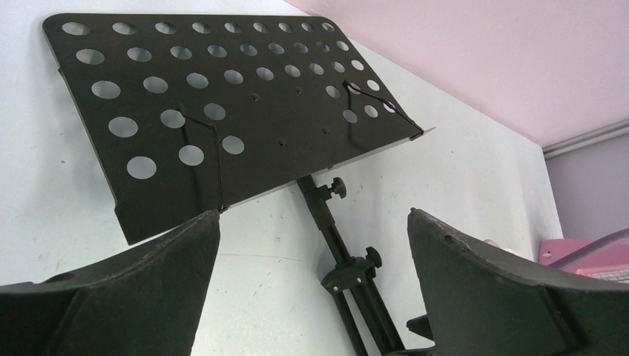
Now determine: point (199, 257) or point (305, 73), which is farther from the camera? point (305, 73)
Estimate how far point (477, 333) lies from point (495, 216) in the physical scene. Answer in m. A rough figure will do. 0.63 m
Calculate the distance from point (590, 259) to point (199, 257). Answer in m. A rough figure will do. 0.75 m
Estimate the camera's range to point (590, 259). Answer in m. A rough figure will do. 0.60 m
I want to know how far point (495, 216) is from the camera. Answer in m. A rough figure will do. 0.63 m
